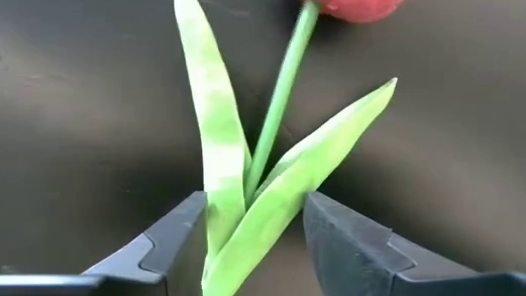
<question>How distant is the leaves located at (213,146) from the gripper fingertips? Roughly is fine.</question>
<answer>3 cm</answer>
